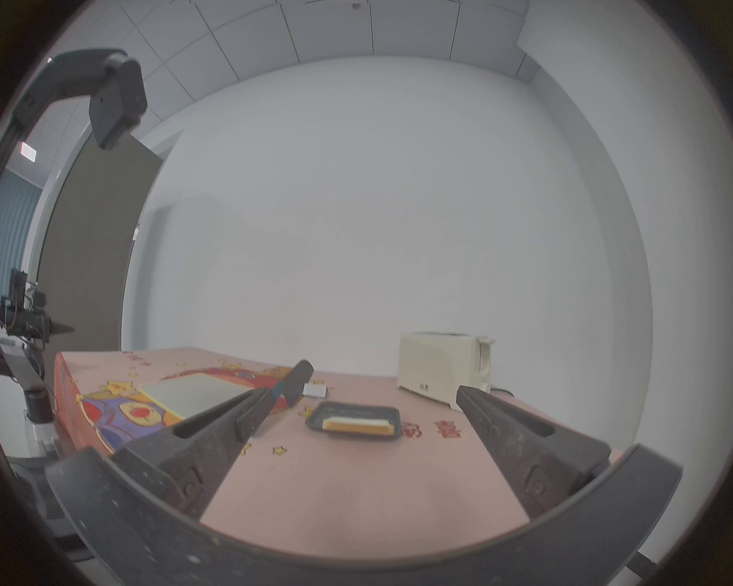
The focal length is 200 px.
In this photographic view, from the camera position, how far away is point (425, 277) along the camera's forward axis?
67.9 cm

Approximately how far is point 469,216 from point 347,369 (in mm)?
732

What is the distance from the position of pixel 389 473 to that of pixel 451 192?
2.862 ft

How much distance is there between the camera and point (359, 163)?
76.7 cm

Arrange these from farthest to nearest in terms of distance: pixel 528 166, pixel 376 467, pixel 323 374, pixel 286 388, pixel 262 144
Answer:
pixel 262 144 > pixel 528 166 > pixel 323 374 > pixel 286 388 > pixel 376 467

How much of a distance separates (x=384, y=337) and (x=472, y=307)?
0.32 metres

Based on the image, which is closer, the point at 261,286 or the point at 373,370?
the point at 373,370

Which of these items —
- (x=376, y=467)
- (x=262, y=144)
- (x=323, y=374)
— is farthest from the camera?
(x=262, y=144)

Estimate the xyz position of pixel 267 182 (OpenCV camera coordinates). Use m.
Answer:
(-0.464, -0.514, 0.799)

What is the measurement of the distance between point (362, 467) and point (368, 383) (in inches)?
13.90

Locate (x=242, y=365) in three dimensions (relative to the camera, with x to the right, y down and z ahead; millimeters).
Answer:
(-420, 249, 584)

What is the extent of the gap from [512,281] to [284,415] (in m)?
0.81

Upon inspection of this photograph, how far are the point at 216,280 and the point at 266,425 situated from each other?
29.02 inches

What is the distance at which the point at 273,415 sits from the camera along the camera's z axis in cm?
30.5

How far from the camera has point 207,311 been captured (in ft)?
2.39

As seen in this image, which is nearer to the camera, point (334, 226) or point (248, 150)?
point (334, 226)

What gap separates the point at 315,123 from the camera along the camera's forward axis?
83.2 cm

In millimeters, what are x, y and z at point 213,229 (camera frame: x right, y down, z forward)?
(-734, -304, 791)

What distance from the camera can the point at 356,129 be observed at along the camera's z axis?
2.613ft

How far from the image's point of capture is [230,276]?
743 mm

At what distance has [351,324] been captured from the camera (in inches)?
26.49

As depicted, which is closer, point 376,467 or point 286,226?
point 376,467

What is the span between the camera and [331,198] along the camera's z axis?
752mm
